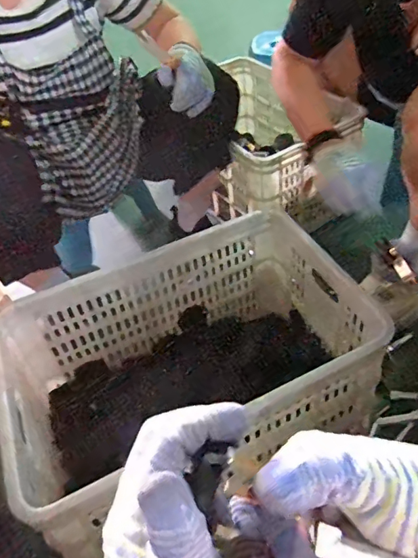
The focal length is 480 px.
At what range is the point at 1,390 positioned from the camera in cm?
68.8

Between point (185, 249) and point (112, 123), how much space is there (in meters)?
0.36

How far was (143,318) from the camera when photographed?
36.54 inches

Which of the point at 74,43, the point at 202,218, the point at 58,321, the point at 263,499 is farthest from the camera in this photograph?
the point at 202,218

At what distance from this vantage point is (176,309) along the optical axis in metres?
0.94

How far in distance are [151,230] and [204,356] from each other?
1.580ft

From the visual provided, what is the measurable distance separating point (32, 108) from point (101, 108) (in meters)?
0.14

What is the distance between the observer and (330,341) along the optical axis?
888 millimetres

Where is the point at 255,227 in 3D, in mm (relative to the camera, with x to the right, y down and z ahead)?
(90, -101, 924)

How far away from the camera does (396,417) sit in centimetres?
87.6

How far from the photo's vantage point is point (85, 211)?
109.3 centimetres

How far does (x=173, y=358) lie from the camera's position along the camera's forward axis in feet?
3.29

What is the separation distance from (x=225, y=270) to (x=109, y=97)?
0.46 metres

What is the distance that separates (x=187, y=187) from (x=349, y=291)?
0.58 meters

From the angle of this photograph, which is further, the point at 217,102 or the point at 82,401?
the point at 217,102

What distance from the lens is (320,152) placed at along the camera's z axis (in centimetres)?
91.4

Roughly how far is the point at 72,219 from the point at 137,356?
0.35m

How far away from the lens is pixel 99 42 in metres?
0.95

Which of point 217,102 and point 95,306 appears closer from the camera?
point 95,306

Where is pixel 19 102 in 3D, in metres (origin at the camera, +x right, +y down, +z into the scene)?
(-0.377, -0.353, 0.954)

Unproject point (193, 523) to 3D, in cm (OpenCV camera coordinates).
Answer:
(-0.6, 9.7, 20.1)

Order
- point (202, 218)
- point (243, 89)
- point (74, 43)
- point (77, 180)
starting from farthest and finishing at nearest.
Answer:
point (243, 89)
point (202, 218)
point (77, 180)
point (74, 43)

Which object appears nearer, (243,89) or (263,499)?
(263,499)
